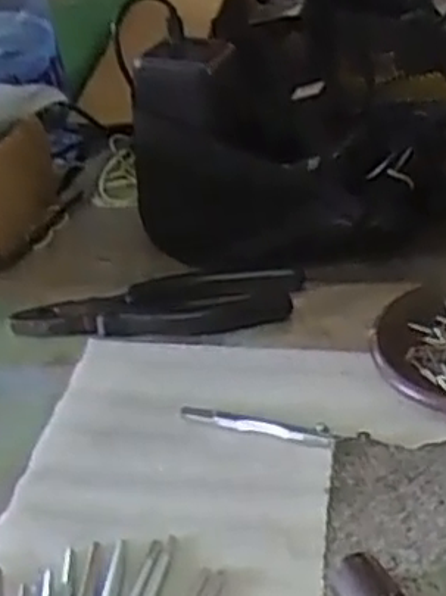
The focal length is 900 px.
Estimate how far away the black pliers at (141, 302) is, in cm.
52.3
